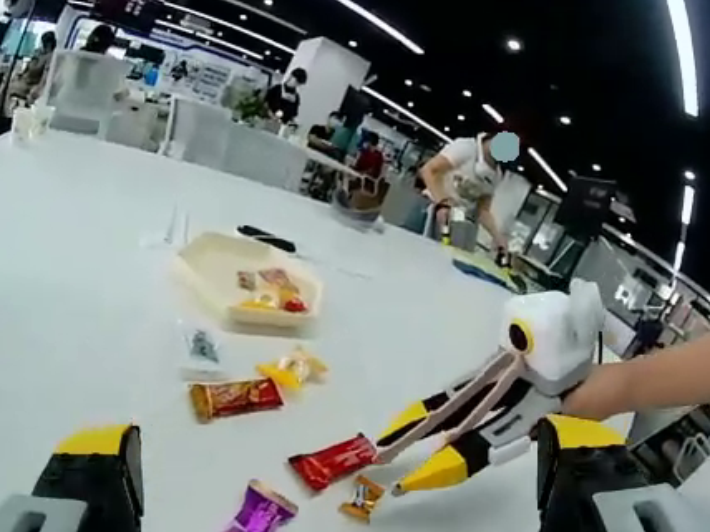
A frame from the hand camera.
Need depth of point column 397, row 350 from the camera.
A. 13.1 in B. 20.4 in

B

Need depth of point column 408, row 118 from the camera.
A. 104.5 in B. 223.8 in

B

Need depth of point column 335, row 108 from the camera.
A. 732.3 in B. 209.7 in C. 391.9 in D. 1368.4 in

B

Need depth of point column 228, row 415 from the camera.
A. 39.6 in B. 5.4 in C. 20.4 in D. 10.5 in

D

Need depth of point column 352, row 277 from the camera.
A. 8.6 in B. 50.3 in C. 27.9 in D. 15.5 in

C

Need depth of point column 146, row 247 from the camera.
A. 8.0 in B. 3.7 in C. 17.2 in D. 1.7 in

C

